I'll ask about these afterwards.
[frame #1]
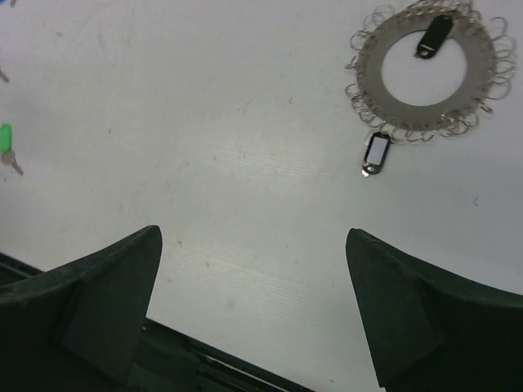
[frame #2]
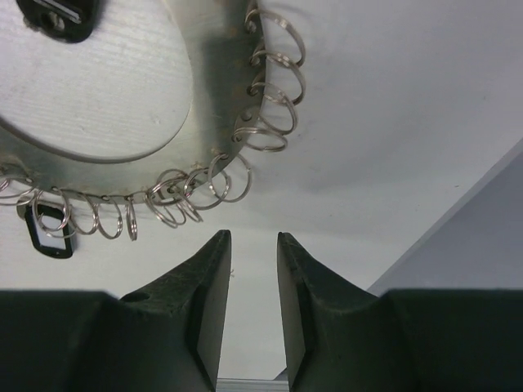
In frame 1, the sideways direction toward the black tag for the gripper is right.
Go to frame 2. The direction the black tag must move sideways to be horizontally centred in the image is right.
